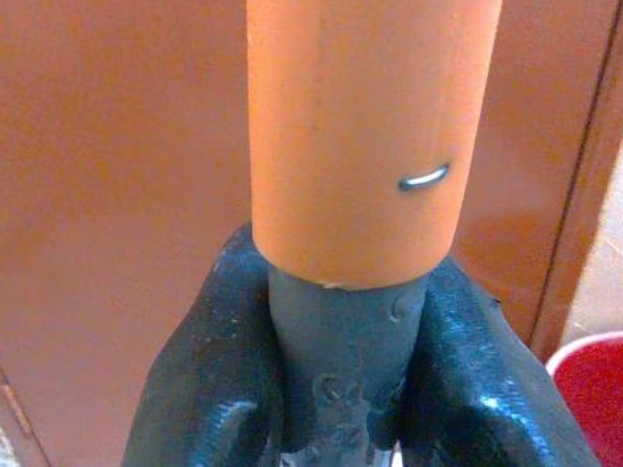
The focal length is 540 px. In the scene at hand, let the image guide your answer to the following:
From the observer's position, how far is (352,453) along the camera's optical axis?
7.6 centimetres

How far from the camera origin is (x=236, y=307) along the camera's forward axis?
0.224ft

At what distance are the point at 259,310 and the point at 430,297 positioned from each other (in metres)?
0.022

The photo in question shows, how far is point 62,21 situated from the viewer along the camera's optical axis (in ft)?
1.635

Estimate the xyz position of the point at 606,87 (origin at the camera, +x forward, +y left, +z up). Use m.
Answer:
(0.579, -0.312, 0.154)

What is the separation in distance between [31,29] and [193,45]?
156 millimetres

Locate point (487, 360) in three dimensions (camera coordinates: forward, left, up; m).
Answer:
(0.063, -0.020, -0.015)

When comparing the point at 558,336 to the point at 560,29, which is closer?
the point at 560,29

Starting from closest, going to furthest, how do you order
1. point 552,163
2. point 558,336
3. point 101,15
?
point 101,15, point 552,163, point 558,336

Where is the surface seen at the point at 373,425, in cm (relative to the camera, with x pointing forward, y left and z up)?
(7.3, -0.8, -2.6)

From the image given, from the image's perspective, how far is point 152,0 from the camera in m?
0.494

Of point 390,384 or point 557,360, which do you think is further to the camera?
point 557,360

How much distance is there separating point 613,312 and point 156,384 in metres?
0.832

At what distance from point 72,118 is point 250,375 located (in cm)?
56.8

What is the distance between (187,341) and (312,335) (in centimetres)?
1.5

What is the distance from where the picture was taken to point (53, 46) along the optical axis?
1.675ft

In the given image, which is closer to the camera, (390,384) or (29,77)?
(390,384)

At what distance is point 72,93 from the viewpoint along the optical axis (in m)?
0.539

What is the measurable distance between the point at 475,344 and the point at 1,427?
90.9 cm

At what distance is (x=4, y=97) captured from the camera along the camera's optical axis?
53.6cm

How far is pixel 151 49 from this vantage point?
52.1cm

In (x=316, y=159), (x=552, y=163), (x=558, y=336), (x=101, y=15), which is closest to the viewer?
(x=316, y=159)

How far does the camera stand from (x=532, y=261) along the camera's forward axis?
709mm
